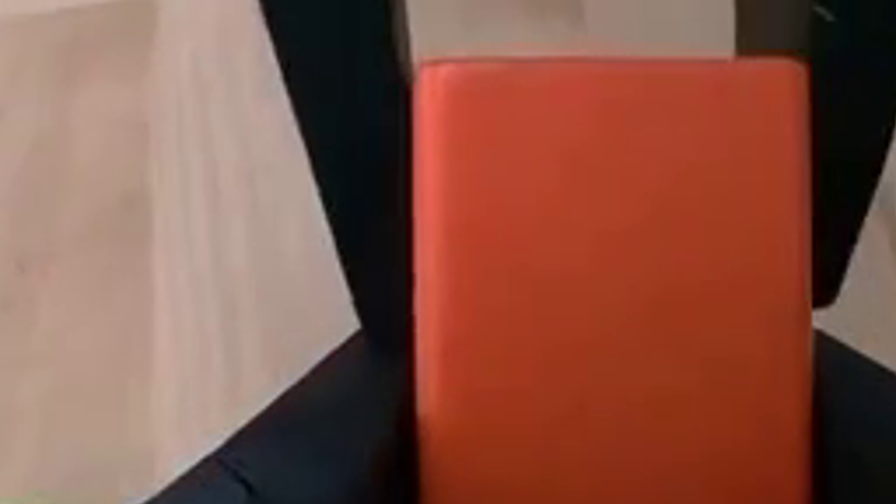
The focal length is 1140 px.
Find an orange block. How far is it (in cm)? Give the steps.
Position in the image: (610, 173)
Edge pixels: (420, 434), (808, 430)
Span in the image = sqrt((808 - 420)^2 + (434 - 430)^2) = 388 px
True span ≈ 2.7 cm
Distance = focal length * true span / span in the image = 1140 * 2.7 / 388 = 7.9 cm
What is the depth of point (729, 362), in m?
0.080
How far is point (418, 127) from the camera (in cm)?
8.1
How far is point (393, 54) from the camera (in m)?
0.087
